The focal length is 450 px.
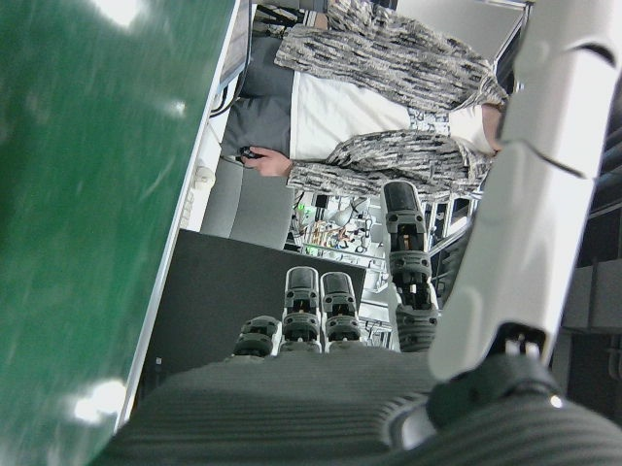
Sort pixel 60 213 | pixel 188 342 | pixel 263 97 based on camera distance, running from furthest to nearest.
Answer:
pixel 263 97, pixel 188 342, pixel 60 213

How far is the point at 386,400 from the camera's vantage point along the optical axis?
9.0cm

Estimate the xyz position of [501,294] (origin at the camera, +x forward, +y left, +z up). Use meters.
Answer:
(0.082, -0.034, -0.011)

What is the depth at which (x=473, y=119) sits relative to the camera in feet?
4.66

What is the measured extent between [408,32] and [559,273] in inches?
56.19

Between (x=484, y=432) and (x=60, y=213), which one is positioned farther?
(x=60, y=213)

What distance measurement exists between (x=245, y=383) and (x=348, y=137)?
1.28 metres

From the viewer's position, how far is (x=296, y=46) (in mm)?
1302

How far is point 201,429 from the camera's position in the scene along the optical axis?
85 mm

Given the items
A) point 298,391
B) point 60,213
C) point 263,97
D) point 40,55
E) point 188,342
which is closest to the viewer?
point 298,391

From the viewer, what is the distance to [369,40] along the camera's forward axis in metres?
1.32

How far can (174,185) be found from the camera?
0.850 feet

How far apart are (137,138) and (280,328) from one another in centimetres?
11.1

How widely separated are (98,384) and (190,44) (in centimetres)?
18.1

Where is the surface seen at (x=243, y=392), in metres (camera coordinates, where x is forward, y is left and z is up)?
(0.093, 0.014, -0.032)

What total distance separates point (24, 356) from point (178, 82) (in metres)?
0.15

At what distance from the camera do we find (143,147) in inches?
8.34

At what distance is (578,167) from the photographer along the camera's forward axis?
0.08 m

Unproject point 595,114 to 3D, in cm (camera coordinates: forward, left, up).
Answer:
(8.2, -5.2, 2.2)

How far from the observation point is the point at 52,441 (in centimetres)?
19.3

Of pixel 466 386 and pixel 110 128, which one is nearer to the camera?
pixel 466 386

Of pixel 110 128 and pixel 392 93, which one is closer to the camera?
pixel 110 128
